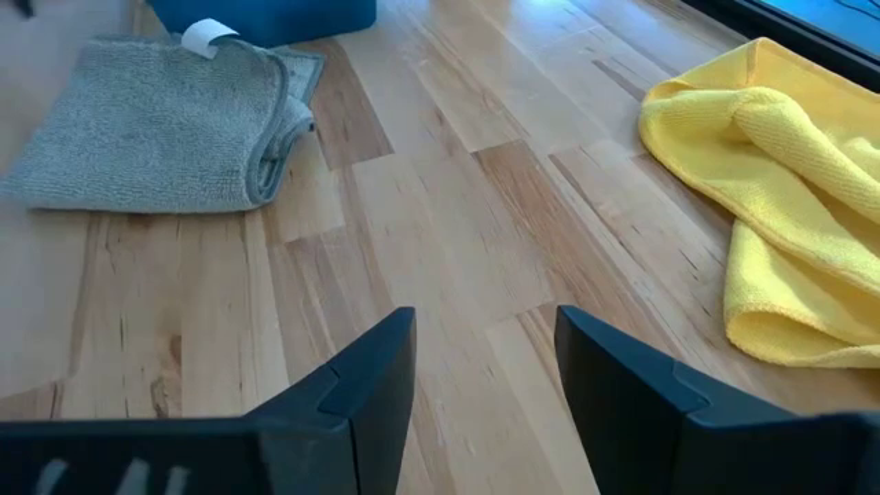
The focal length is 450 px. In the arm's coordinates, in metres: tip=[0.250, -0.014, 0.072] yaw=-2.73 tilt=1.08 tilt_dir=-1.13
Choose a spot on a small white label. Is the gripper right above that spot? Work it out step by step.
Small white label: pixel (206, 29)
Going straight down, the gripper lands at: (485, 442)
Gap right in the picture ≈ -0.164 m
Gap up in the picture ≈ 0.230 m
Picture right, in the arm's axes = (cos(yaw), sin(yaw)) = (cos(-2.73), sin(-2.73)) = (-0.916, -0.400)
Picture up, in the arm's axes = (-sin(yaw), cos(yaw)) = (0.400, -0.916)
Move = gap right * picture right + gap up * picture up = -0.164 * (-0.916, -0.400) + 0.230 * (0.400, -0.916) = (0.242, -0.145) m
Goal = tip + move = (0.250, -0.014) + (0.242, -0.145) = (0.492, -0.159) m
Distance to move = sqrt(0.242^2 + (-0.145)^2) = 0.282 m
Lined up (within 0.02 m)? 0.282 >= 0.02, so no
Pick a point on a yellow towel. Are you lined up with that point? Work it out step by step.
Yellow towel: pixel (759, 125)
Going straight down, the gripper lands at: (485, 442)
Gap right in the picture ≈ 0.164 m
Gap up in the picture ≈ 0.162 m
Picture right, in the arm's axes = (cos(yaw), sin(yaw)) = (cos(-2.73), sin(-2.73)) = (-0.916, -0.400)
Picture up, in the arm's axes = (-sin(yaw), cos(yaw)) = (0.400, -0.916)
Move = gap right * picture right + gap up * picture up = 0.164 * (-0.916, -0.400) + 0.162 * (0.400, -0.916) = (-0.085, -0.214) m
Goal = tip + move = (0.250, -0.014) + (-0.085, -0.214) = (0.165, -0.228) m
Distance to move = sqrt((-0.085)^2 + (-0.214)^2) = 0.230 m
Lined up (within 0.02 m)? 0.230 >= 0.02, so no
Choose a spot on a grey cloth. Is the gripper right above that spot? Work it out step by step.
Grey cloth: pixel (169, 131)
Going straight down, the gripper lands at: (485, 442)
Gap right in the picture ≈ -0.178 m
Gap up in the picture ≈ 0.167 m
Picture right, in the arm's axes = (cos(yaw), sin(yaw)) = (cos(-2.73), sin(-2.73)) = (-0.916, -0.400)
Picture up, in the arm's axes = (-sin(yaw), cos(yaw)) = (0.400, -0.916)
Move = gap right * picture right + gap up * picture up = -0.178 * (-0.916, -0.400) + 0.167 * (0.400, -0.916) = (0.230, -0.082) m
Goal = tip + move = (0.250, -0.014) + (0.230, -0.082) = (0.480, -0.096) m
Distance to move = sqrt(0.230^2 + (-0.082)^2) = 0.244 m
Lined up (within 0.02 m)? 0.244 >= 0.02, so no
